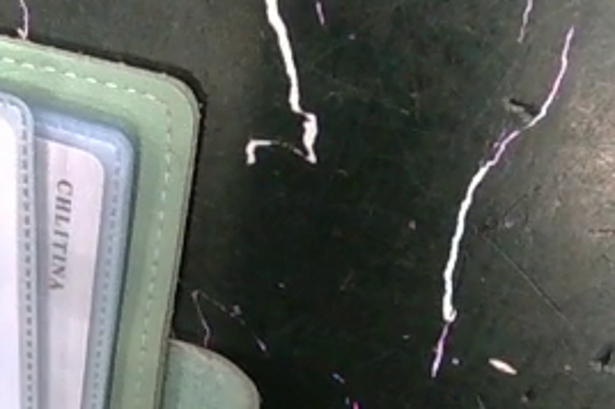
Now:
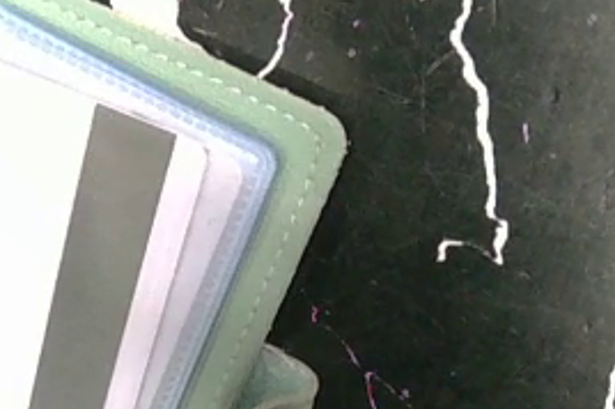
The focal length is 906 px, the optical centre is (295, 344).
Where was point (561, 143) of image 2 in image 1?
[359, 22]
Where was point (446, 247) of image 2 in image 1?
[254, 148]
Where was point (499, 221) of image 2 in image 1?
[306, 115]
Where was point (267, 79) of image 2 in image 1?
out of view
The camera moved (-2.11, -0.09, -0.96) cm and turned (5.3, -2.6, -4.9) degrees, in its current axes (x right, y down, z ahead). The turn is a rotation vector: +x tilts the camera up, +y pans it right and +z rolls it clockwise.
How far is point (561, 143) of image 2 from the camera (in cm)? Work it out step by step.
Same point in image 1: (359, 22)
Lens distortion: small
Corrected for the turn = (359, 22) rotated by (-5.3, 2.6, 4.9) degrees = (421, 120)
Disparity in x = 421 - 561 = -140 px
Pixels from centre = 421 - 295 = 126 px
Depth = (focal length * move right - pixels from centre * move ahead) / disparity = (906 * (-2.11) - 126 * (-0.96)) / (-140) = (-1911.66 - (-120.96)) / (-140) = -1790.7 / (-140) = 12.8 cm
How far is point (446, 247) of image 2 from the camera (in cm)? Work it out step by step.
Same point in image 1: (254, 148)
Lens distortion: small
Corrected for the turn = (254, 148) rotated by (-5.3, 2.6, 4.9) degrees = (309, 233)
Disparity in x = 309 - 446 = -137 px
Pixels from centre = 309 - 295 = 14 px
Depth = (focal length * move right - pixels from centre * move ahead) / disparity = (906 * (-2.11) - 14 * (-0.96)) / (-137) = (-1911.66 - (-13.44)) / (-137) = -1898.22 / (-137) = 13.9 cm
